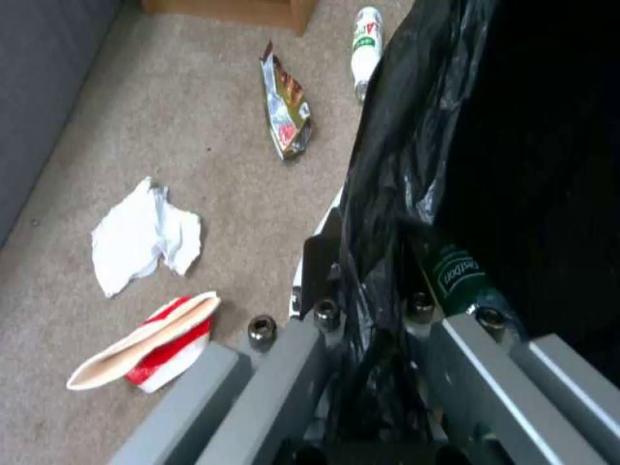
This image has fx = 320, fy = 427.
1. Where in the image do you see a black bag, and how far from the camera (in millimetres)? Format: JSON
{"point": [414, 161], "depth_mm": 119}
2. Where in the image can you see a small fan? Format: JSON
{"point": null}
